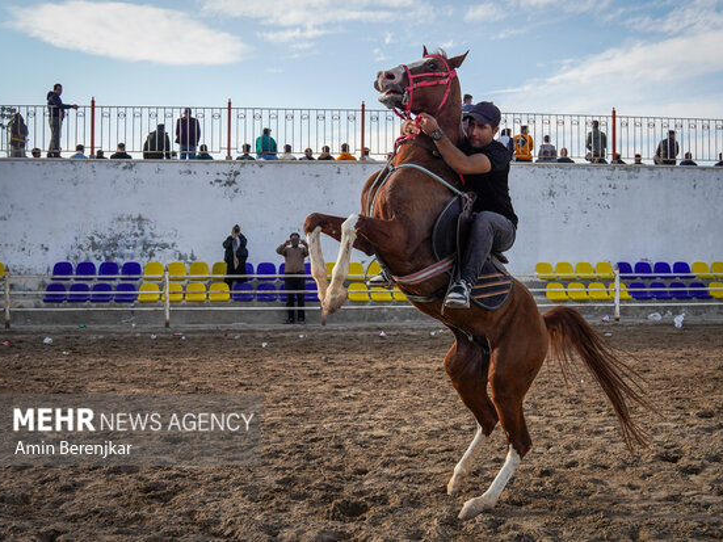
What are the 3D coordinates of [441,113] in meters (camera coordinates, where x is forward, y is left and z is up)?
(4.00, -0.54, 1.06)

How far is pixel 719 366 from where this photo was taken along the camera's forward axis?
8448 mm

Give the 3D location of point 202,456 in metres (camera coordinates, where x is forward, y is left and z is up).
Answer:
(4.63, 1.23, -1.43)

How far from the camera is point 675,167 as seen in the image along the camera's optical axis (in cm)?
1671

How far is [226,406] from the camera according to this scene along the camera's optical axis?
6249 mm

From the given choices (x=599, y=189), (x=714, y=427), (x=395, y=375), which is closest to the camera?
(x=714, y=427)

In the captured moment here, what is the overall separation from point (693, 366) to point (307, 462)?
663cm

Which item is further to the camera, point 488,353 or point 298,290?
point 298,290

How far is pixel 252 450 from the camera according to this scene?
4766 millimetres

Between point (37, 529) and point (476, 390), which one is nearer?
point (37, 529)

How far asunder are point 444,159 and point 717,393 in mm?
5112

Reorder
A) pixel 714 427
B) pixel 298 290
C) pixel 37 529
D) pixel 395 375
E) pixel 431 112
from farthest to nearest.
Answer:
1. pixel 298 290
2. pixel 395 375
3. pixel 714 427
4. pixel 431 112
5. pixel 37 529

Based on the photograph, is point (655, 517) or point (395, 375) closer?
point (655, 517)

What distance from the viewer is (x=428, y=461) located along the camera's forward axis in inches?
180

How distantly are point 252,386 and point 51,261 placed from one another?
997cm

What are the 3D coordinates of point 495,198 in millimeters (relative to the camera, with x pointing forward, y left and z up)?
(4106, -931, 502)

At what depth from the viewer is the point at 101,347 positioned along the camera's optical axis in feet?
35.0

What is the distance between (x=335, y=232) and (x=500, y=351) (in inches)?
53.3

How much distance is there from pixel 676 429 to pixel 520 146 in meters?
12.2

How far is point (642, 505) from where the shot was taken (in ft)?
11.9

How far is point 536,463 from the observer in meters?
4.51

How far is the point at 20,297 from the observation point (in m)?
14.2

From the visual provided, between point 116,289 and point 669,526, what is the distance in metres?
13.1
